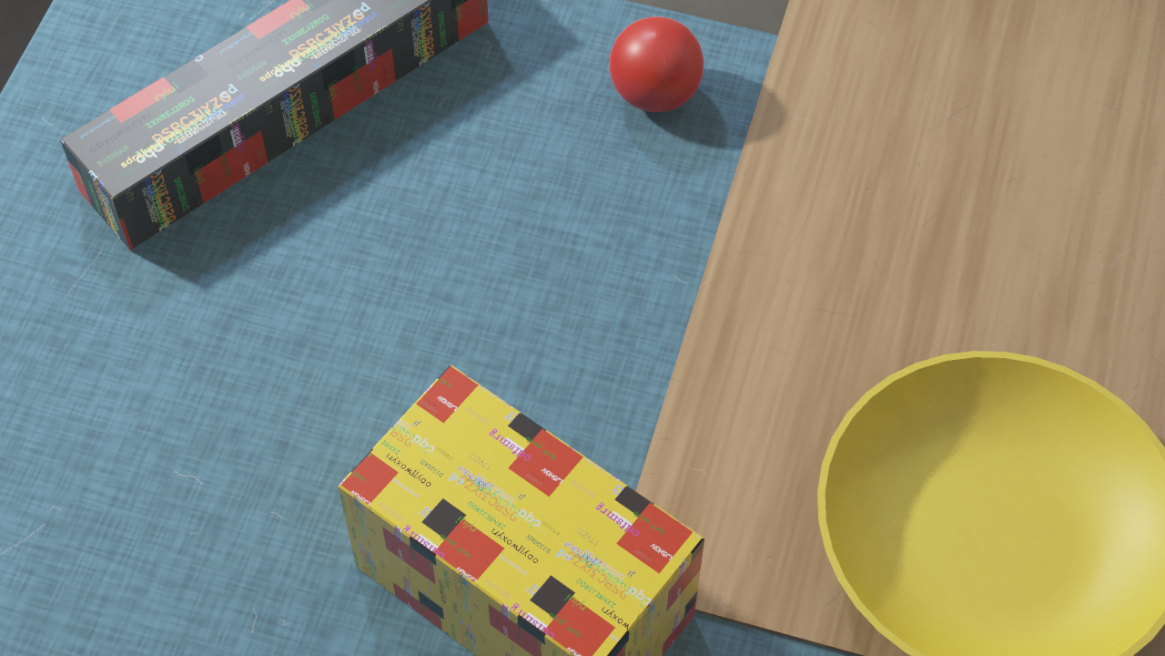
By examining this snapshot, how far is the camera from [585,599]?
0.706 m

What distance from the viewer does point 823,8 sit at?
37.03 inches

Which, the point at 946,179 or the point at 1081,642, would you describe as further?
the point at 946,179

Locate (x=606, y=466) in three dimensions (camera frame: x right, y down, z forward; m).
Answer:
(0.010, 0.058, 0.816)

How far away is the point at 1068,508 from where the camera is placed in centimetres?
80.0

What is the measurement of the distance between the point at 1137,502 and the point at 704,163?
0.805 ft

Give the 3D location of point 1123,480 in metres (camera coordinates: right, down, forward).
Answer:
(0.219, 0.062, 0.796)

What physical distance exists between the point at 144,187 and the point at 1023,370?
0.379 meters

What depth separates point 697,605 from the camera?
0.781m

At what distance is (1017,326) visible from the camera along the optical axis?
33.43 inches

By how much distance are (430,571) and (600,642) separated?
0.243 feet

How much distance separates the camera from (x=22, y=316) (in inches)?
33.56

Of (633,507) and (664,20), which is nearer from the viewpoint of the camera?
(633,507)

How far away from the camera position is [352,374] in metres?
0.838

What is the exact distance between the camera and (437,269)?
866 mm

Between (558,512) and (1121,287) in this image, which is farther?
(1121,287)

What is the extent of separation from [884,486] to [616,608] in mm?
151
